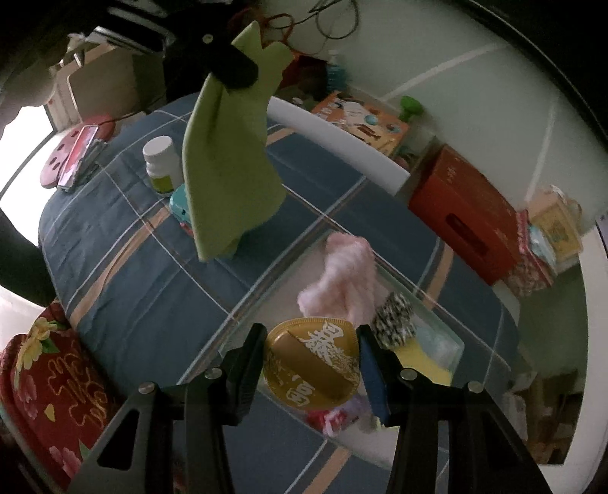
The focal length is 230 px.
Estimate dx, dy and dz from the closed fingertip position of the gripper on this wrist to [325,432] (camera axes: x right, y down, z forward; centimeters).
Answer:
(2.0, 15.7, 9.8)

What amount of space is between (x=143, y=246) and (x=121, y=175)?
20.0cm

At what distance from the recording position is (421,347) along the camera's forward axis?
29.6cm

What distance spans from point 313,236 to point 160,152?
0.28 meters

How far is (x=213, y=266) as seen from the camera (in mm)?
316

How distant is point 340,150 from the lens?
479mm

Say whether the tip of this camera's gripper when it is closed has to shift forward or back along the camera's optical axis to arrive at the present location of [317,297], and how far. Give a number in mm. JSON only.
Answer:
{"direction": "forward", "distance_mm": 136}

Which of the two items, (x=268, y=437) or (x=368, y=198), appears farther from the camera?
(x=368, y=198)

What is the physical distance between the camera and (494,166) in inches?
19.69

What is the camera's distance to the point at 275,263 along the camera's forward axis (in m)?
0.34

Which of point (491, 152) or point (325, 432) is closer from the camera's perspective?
point (325, 432)

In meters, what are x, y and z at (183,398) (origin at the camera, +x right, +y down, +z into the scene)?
(-0.046, 0.048, 0.068)

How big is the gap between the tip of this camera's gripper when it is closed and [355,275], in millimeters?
181

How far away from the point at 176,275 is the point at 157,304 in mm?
51

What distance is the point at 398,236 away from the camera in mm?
407

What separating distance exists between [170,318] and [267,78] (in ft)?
0.98

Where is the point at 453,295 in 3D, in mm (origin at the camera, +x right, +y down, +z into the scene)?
(277, 51, 381)

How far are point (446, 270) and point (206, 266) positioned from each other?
1.400 feet

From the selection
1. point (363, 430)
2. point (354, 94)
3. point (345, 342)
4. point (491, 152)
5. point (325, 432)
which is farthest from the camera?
point (354, 94)

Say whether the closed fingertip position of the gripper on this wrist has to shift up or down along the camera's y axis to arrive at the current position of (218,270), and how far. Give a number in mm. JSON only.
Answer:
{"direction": "up", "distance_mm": 34}

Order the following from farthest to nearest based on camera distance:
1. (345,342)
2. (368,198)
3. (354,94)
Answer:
(354,94), (368,198), (345,342)

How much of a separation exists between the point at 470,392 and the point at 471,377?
384 millimetres

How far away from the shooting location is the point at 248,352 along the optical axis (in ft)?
0.31

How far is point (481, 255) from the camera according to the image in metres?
0.48

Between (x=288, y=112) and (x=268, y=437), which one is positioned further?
(x=288, y=112)

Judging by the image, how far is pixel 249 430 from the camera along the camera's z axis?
241mm

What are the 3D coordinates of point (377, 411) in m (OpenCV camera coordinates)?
(0.026, 0.054, 0.074)
